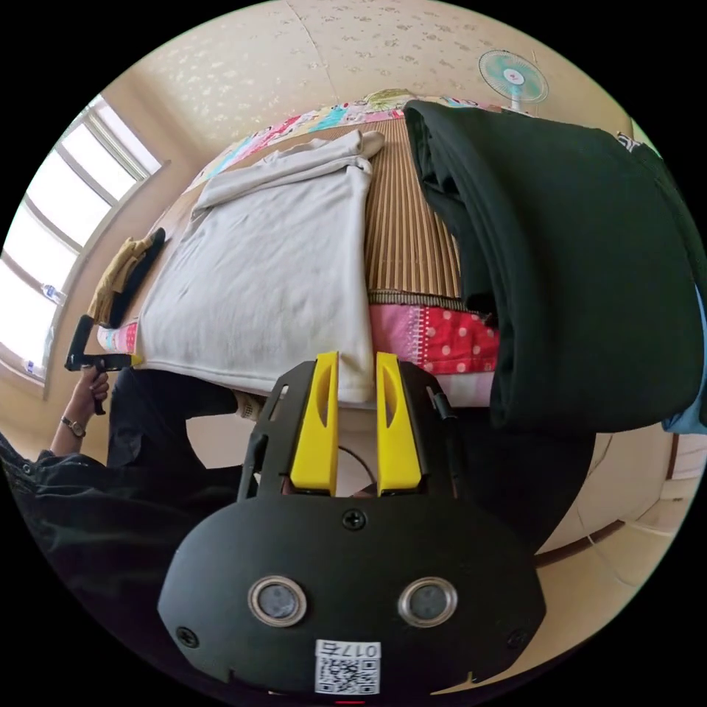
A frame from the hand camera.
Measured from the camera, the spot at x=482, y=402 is 15.5cm away.
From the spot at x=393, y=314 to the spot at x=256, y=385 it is 14.9cm.
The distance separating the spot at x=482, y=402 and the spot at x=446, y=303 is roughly 9.1cm.
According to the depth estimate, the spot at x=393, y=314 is 17.1cm from the camera.
